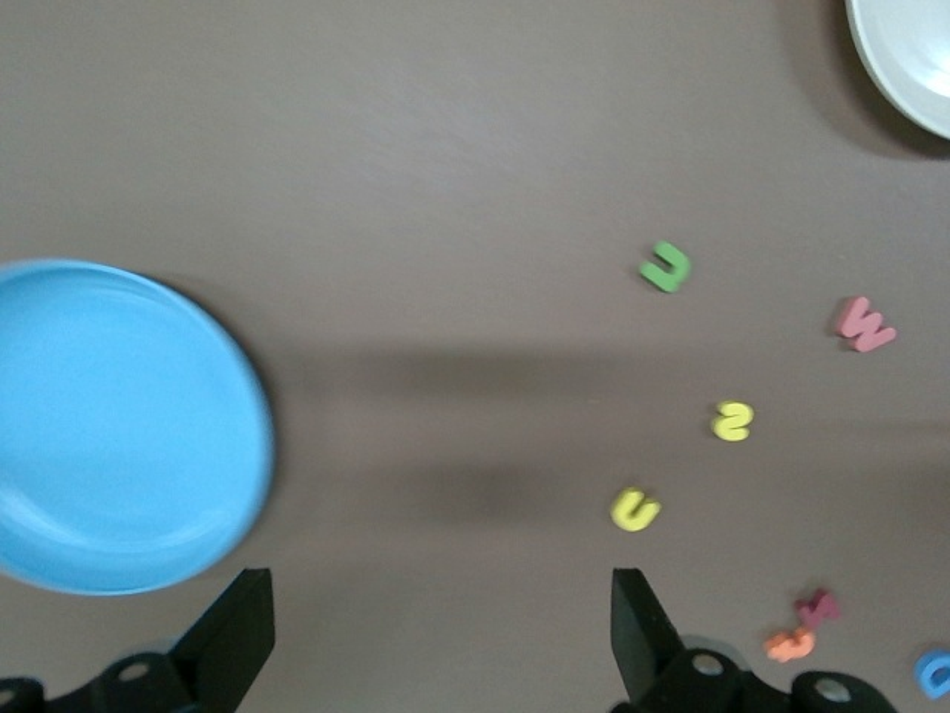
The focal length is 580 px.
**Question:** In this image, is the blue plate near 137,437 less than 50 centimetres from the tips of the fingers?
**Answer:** yes

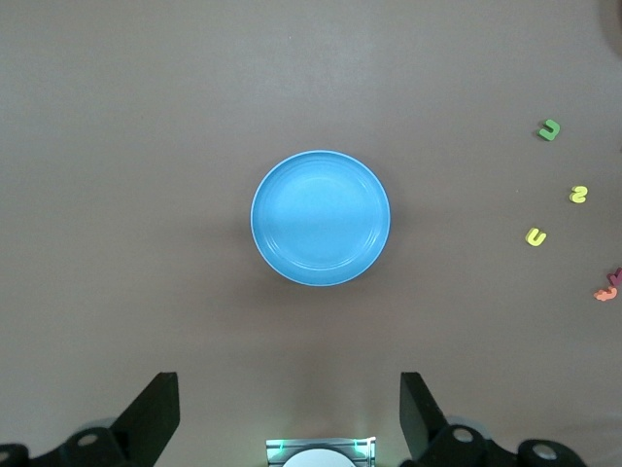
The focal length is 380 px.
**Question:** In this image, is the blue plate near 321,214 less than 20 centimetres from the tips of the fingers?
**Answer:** no

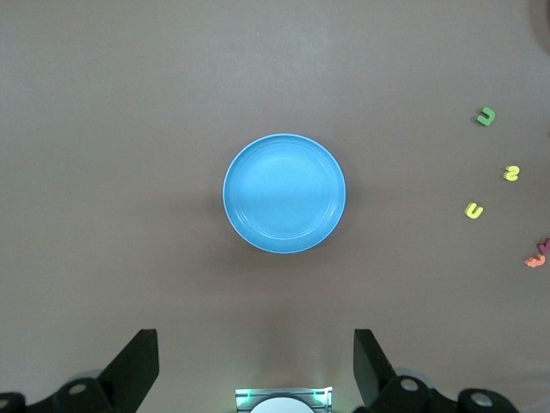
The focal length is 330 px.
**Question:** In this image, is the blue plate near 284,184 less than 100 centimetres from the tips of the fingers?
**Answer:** yes

